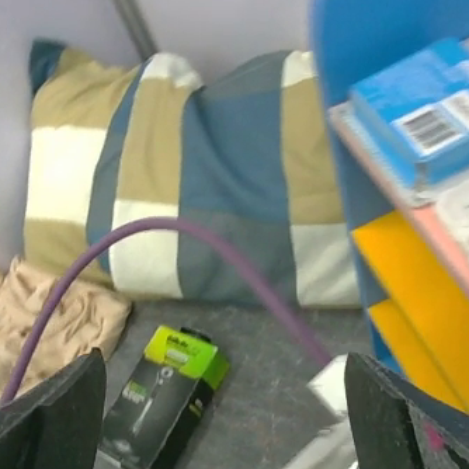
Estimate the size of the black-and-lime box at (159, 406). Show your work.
Real size ~ 18.8 cm
Opposite edges: (126, 468), (199, 335)
Size in the image = sqrt((199 - 126)**2 + (468 - 335)**2) = 152 px
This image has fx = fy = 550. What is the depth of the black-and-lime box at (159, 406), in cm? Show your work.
Depth = focal length * real size / size in the image = 550 * 18.8 / 152 = 68.0 cm
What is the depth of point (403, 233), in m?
0.452
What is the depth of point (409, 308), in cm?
41.5
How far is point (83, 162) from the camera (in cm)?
78.4
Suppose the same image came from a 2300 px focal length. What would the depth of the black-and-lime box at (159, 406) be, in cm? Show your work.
Depth = focal length * real size / size in the image = 2300 * 18.8 / 152 = 284.5 cm
